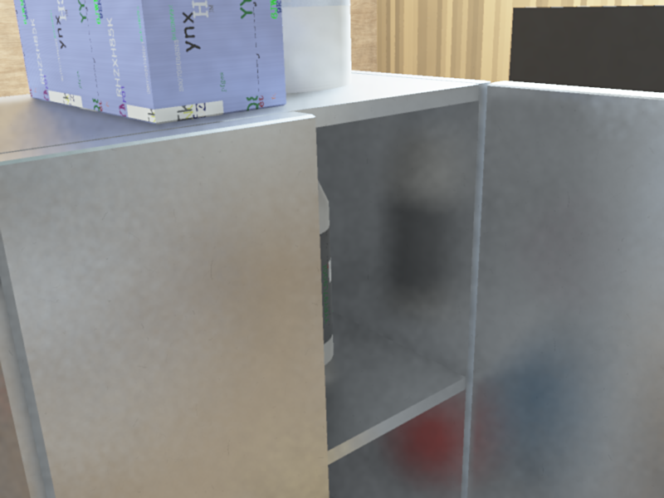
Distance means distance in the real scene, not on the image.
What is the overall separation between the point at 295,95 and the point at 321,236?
100 millimetres

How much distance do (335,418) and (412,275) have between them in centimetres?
10.4

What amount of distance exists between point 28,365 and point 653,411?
0.900 feet

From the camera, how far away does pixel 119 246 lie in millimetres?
227

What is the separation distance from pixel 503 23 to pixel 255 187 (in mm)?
3426

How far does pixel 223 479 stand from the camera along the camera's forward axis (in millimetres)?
283

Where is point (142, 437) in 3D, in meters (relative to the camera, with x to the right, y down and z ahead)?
(-0.071, 0.071, 0.252)

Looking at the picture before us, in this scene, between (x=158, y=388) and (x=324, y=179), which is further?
(x=324, y=179)

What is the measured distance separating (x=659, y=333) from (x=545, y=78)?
822 mm

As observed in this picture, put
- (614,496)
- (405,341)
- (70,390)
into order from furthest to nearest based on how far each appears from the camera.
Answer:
(405,341) → (614,496) → (70,390)

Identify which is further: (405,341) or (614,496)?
(405,341)

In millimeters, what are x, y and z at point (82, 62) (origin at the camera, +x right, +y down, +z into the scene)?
(-106, -79, 286)

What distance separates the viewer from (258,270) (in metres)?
0.267

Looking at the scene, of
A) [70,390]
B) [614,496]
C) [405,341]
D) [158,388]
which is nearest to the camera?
[70,390]

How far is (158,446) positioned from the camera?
0.845ft

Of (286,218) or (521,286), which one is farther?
(521,286)

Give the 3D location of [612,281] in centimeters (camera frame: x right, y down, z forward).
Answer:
(13.4, 1.6, 32.1)

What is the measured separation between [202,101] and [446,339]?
8.74 inches

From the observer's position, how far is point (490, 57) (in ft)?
11.393

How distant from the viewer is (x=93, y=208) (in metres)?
0.218

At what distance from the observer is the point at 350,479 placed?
0.535 metres

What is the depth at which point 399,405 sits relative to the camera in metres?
0.380

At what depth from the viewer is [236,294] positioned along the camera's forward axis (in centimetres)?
26.3
